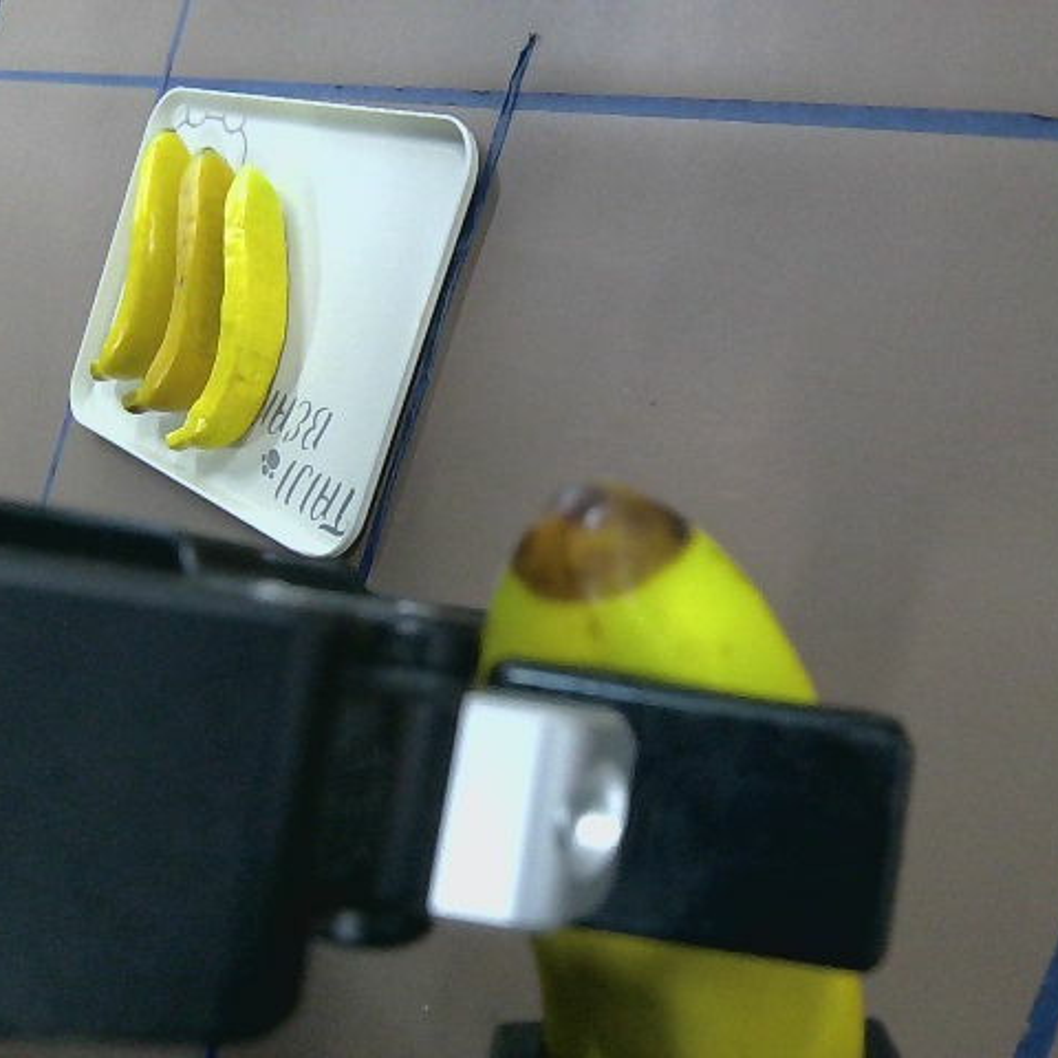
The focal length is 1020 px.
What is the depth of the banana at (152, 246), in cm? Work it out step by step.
Actual size ≈ 17.9 cm
Endpoints: (121, 378), (179, 138)
Size in the image = sqrt((179 - 121)^2 + (378 - 138)^2) = 247 px
Depth = focal length * actual size / size in the image = 1020 * 17.9 / 247 = 73.9 cm
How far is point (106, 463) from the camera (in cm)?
77.8
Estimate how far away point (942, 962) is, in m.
0.36
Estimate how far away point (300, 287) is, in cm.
65.7
